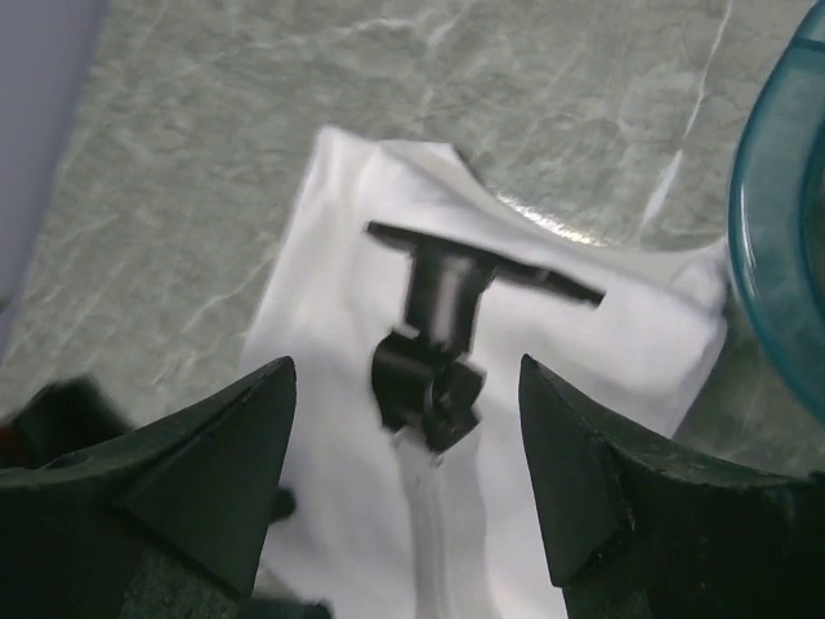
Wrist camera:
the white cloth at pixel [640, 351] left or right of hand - Right
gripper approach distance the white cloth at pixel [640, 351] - 15 millimetres
